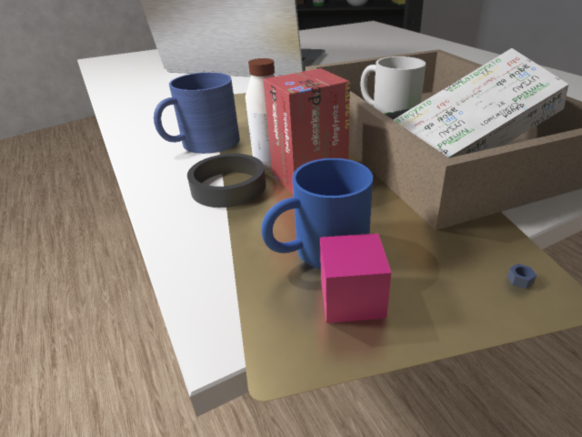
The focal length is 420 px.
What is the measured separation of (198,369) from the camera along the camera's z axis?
314 mm

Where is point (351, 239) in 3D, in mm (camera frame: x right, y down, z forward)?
(51, 18, 347)

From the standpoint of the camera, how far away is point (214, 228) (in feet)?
1.51

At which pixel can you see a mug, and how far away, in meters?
(201, 112), 0.577 meters

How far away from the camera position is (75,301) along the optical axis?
127.7 cm

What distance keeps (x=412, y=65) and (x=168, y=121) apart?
0.40 m

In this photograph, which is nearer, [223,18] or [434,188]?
[434,188]

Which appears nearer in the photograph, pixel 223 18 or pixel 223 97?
pixel 223 97

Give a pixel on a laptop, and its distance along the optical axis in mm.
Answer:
[227,35], 859 mm

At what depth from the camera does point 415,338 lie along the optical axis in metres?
0.32

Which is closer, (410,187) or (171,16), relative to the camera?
(410,187)

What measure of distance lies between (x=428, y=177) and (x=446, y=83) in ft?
1.29

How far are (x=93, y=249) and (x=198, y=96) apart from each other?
43.08 inches

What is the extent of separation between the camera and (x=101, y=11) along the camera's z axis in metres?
2.35

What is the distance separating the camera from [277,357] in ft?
1.04

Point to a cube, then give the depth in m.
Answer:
[355, 278], 0.313 m

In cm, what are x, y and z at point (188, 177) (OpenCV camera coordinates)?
(-11.8, -4.7, 50.4)

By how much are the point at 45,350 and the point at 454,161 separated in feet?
3.77

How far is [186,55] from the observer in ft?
3.02

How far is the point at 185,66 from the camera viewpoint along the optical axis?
94.3 cm
